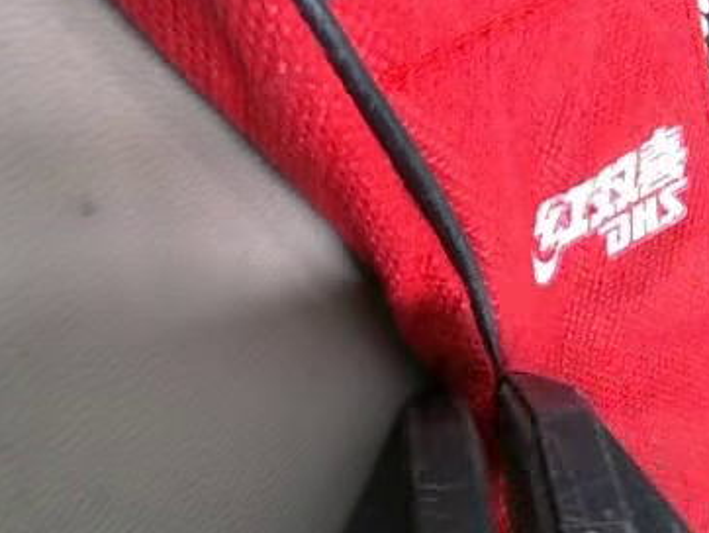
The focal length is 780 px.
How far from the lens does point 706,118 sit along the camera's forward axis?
0.131 m

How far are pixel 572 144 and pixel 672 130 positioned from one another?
2.5cm

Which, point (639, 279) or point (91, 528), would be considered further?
point (639, 279)

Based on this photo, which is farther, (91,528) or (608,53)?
(608,53)

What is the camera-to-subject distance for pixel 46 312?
0.073m

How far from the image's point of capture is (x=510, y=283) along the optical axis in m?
0.100

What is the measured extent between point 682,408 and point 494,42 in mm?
77

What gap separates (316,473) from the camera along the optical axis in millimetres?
92

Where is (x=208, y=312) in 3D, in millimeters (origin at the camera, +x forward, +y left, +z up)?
(83, 15, -5)

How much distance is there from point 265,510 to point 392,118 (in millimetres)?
46

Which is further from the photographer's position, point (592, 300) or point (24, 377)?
point (592, 300)

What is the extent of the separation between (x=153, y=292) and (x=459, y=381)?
0.122 ft

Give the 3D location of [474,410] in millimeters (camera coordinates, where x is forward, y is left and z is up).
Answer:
(92, -15, -18)

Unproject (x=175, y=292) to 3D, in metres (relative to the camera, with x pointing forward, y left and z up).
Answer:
(0.081, 0.018, -0.003)

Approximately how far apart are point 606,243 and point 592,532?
61mm

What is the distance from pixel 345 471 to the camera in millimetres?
95

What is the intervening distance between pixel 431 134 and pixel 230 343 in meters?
0.033

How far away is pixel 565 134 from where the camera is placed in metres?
0.110

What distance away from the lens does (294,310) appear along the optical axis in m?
0.091

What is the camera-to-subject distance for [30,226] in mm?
72

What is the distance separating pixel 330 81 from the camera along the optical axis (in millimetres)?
77
